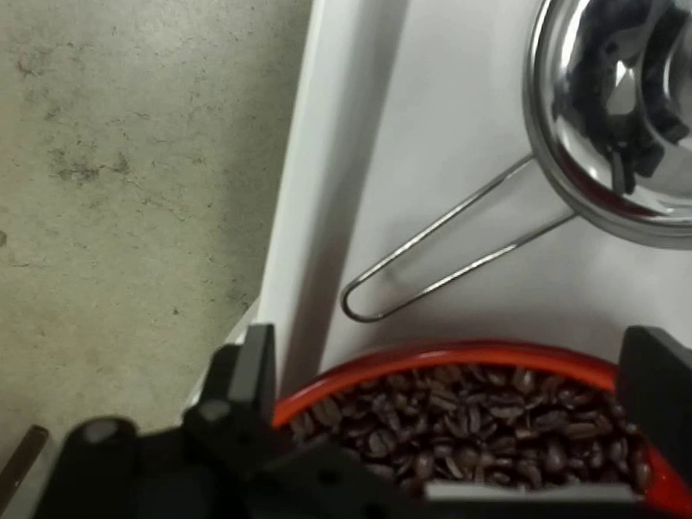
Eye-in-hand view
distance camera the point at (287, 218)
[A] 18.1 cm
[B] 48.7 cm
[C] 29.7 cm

A

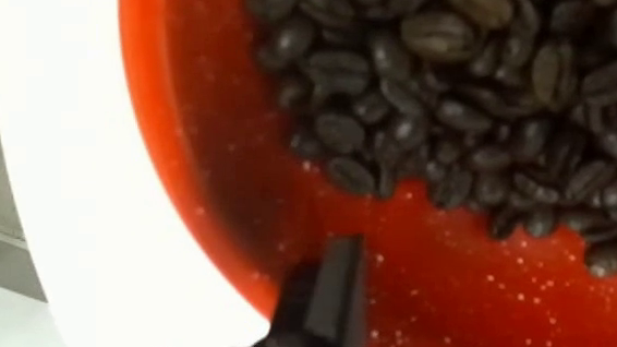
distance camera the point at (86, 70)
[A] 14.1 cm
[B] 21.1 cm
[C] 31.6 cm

B

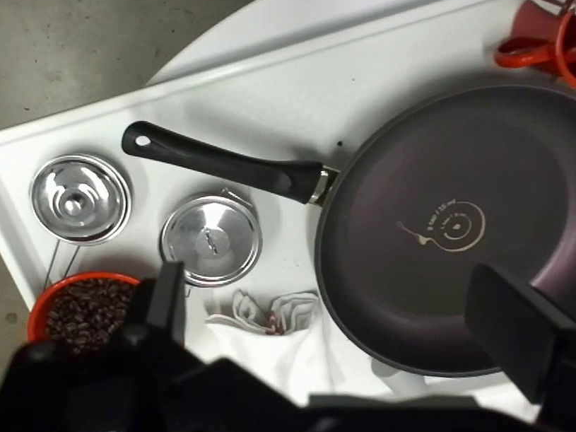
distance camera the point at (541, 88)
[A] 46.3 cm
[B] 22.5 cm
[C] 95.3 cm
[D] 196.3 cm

A

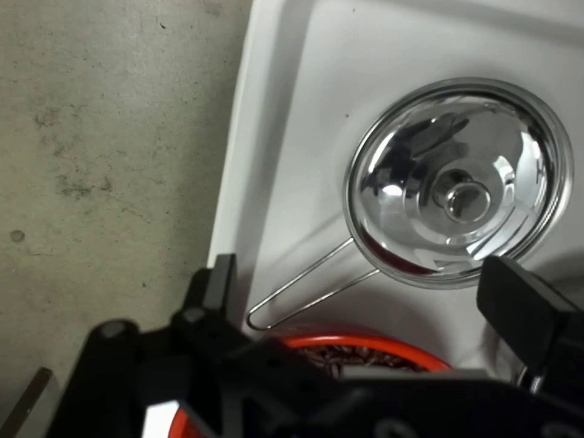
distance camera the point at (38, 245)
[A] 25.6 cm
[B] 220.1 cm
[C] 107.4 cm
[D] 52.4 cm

C

